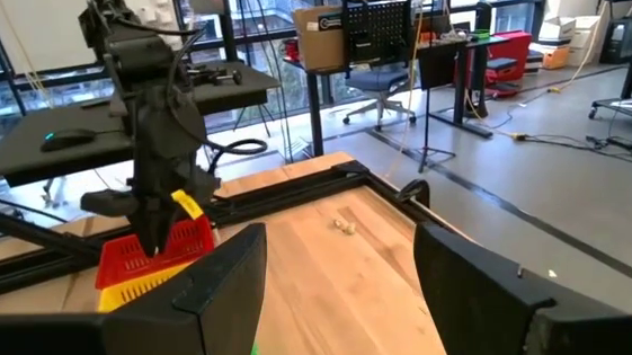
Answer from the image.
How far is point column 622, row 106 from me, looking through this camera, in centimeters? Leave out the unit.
310
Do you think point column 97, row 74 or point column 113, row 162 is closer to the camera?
point column 113, row 162
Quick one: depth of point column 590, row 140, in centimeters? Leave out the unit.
287
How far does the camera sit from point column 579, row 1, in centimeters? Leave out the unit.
437
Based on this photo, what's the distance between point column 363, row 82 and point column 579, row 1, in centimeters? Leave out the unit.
320
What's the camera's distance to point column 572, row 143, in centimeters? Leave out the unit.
285
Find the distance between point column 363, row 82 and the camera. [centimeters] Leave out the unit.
333
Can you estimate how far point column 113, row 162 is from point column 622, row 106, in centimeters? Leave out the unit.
386
